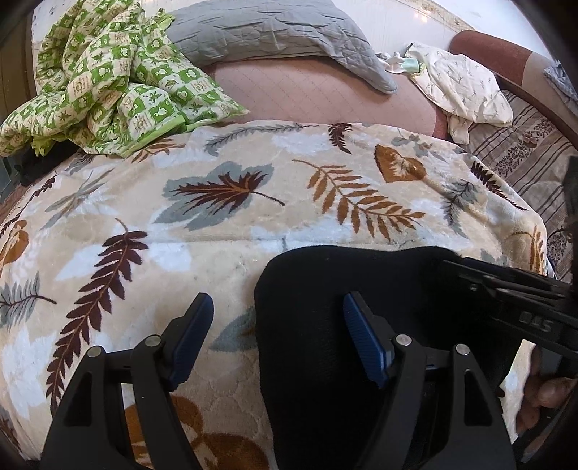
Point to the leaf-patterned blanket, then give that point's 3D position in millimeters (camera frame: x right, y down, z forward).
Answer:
(224, 224), at (-54, -12, 222)

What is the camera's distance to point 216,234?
21.2cm

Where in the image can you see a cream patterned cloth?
[462,86]

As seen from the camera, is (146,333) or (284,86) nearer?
(146,333)

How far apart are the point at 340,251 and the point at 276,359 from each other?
81mm

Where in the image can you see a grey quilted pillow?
(274,32)

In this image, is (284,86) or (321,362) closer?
(321,362)

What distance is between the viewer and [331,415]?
3.13 inches

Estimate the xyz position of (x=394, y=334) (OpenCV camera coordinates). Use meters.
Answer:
(0.048, 0.041, 0.077)

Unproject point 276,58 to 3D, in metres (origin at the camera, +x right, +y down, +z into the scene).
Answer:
(-0.004, -0.415, 0.398)

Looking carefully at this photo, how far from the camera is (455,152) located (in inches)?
17.17

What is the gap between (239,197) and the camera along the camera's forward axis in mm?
256

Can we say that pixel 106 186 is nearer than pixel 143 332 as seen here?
No

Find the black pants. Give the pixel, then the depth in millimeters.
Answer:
(343,274), 133 millimeters

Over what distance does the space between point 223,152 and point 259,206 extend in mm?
147

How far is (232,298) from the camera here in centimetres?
17.0

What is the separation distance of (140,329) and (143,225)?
0.120m

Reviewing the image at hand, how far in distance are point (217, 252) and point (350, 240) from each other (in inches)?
5.21

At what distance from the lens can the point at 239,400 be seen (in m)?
0.115

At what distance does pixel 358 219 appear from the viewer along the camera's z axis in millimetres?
245

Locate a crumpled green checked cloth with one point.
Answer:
[108,79]

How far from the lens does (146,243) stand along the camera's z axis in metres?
0.198

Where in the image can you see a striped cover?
[531, 169]
